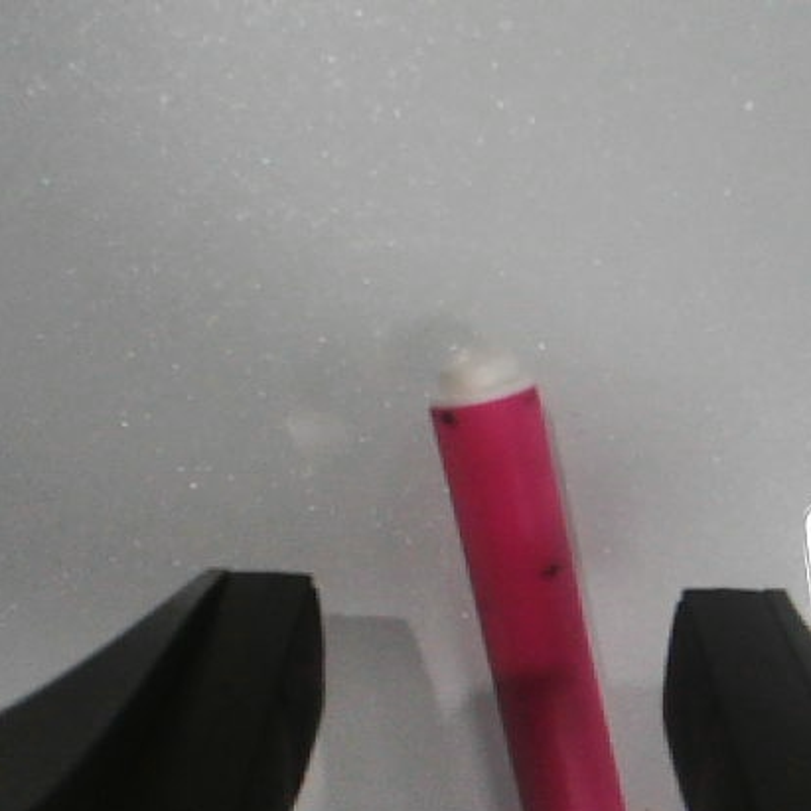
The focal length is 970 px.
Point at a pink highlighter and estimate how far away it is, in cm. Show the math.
Position in the image: (488, 409)
Endpoints: (491, 663), (589, 641)
Size in the image = √((589 - 491)² + (663 - 641)²) = 100 px
Actual size ≈ 1.4 cm
Depth = focal length × actual size / size in the image = 970 × 1.4 / 100 = 13.6 cm
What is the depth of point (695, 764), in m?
0.100
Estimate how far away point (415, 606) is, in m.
0.148
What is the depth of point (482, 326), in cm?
14.2
